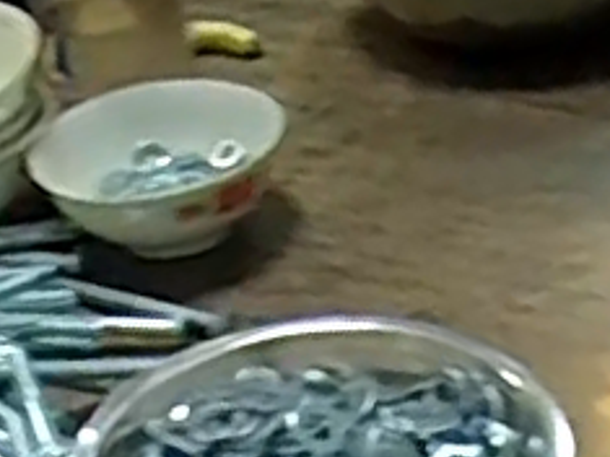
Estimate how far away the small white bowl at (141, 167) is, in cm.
77.4
